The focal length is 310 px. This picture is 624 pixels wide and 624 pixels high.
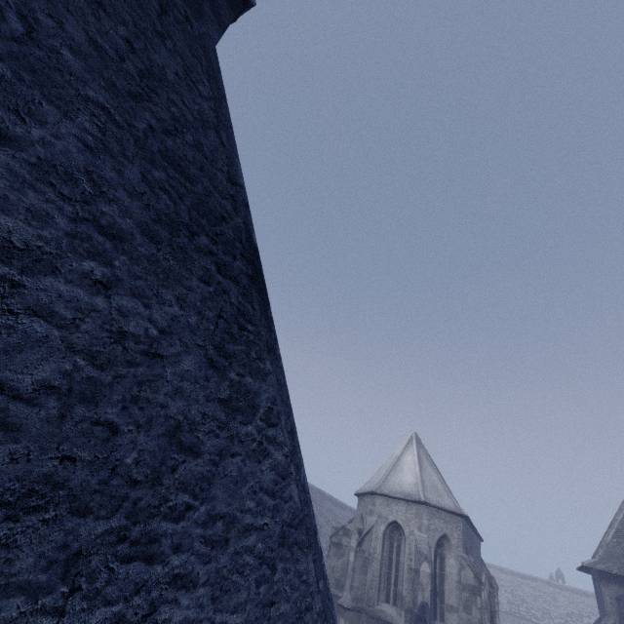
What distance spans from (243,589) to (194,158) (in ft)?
12.3

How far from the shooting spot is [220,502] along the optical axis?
101 inches

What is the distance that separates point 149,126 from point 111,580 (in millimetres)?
3125

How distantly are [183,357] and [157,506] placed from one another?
1.03 meters

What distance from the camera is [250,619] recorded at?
265 centimetres

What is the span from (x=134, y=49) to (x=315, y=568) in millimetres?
5197

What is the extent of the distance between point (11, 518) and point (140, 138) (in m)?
2.49

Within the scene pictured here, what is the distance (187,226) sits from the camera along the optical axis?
2631 mm

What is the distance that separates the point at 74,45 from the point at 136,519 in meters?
3.15

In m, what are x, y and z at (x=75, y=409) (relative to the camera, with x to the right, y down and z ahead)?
(-1.38, 0.57, 1.82)

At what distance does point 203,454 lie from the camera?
2.48m

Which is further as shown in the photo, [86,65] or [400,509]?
[400,509]

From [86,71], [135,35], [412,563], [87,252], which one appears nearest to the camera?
[87,252]

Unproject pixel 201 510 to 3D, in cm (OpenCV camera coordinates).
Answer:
(-85, 153, 241)

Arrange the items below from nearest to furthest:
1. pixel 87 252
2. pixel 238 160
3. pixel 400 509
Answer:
pixel 87 252 < pixel 238 160 < pixel 400 509

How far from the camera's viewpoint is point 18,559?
61.1 inches

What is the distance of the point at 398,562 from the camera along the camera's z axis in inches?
648

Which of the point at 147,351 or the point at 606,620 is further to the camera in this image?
the point at 606,620

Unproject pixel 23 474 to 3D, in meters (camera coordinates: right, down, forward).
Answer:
(-1.48, 0.84, 1.61)

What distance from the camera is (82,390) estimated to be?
186 cm

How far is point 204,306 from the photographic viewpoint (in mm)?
2668

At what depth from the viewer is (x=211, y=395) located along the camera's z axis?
261cm

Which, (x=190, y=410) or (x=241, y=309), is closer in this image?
(x=190, y=410)
